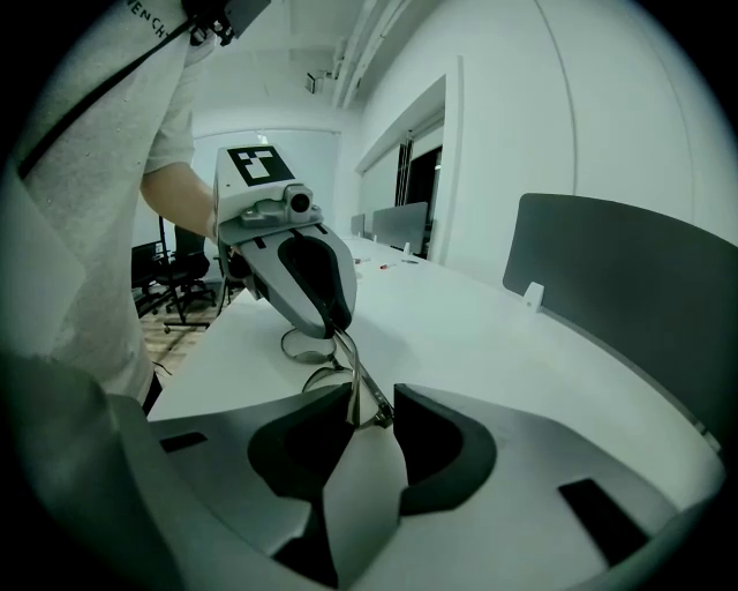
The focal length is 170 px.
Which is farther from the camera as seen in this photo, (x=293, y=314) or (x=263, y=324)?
(x=263, y=324)

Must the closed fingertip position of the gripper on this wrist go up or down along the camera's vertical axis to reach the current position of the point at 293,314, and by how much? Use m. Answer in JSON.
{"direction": "up", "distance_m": 0.041}

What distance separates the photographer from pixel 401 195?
1479 mm

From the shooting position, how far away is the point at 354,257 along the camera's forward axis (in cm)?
64.9

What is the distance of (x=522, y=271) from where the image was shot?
13.17 inches

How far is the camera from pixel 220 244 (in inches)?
4.63

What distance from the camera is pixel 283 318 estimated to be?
0.710ft

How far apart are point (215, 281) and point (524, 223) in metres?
3.366

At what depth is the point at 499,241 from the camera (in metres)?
0.500

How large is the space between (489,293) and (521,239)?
155mm

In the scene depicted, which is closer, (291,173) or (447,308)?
(291,173)

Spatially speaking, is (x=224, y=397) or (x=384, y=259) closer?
(x=224, y=397)

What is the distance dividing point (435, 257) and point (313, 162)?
2661mm

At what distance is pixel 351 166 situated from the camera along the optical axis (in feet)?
7.802

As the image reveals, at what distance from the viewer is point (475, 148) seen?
0.507 meters

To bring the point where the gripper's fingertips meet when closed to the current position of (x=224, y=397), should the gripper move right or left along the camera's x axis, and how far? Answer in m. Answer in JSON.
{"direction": "left", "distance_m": 0.106}

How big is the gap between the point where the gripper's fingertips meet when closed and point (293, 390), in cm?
5.9

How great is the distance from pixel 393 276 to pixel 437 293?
0.137 metres

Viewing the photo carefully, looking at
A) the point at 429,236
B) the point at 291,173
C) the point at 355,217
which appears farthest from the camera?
the point at 355,217

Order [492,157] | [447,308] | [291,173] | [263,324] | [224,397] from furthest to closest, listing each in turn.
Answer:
[492,157] → [447,308] → [263,324] → [291,173] → [224,397]

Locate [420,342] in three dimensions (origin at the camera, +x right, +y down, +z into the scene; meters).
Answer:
(0.056, 0.051, 0.195)

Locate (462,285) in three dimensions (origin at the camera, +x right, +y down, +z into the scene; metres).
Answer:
(0.245, -0.033, 0.437)

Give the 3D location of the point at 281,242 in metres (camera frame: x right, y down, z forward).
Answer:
(-0.079, -0.048, 0.140)

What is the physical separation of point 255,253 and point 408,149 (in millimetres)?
1753

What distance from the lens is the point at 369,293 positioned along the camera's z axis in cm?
32.4

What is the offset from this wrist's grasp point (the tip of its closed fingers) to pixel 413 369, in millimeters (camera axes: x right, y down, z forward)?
(46, 15, 48)

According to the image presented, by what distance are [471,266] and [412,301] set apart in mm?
483
